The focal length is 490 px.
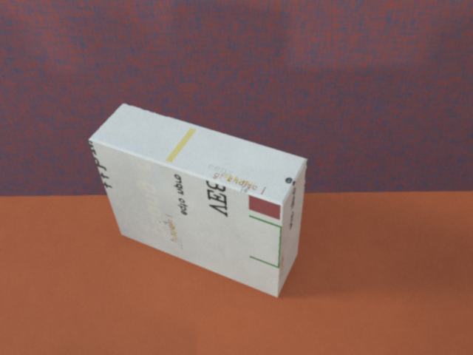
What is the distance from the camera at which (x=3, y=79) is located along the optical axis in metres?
0.53

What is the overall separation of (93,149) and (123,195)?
2.7 cm

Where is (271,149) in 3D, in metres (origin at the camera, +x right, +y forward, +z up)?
(0.014, 0.195, 0.011)

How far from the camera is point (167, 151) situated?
19.6 cm

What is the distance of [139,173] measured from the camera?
0.669 ft

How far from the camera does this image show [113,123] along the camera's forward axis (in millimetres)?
208

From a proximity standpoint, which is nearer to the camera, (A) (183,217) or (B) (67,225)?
(A) (183,217)

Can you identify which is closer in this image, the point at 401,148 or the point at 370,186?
the point at 401,148

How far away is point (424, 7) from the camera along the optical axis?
1.515 feet

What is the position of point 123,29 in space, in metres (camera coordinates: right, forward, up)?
(-0.110, 0.482, 0.145)

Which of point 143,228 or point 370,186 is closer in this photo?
point 143,228

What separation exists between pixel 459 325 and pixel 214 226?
0.378ft

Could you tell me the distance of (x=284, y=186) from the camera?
0.18 meters

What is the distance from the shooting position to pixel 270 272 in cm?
21.3

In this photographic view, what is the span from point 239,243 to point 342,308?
0.189 feet

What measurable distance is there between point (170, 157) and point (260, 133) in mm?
395

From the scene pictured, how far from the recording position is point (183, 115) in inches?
22.17
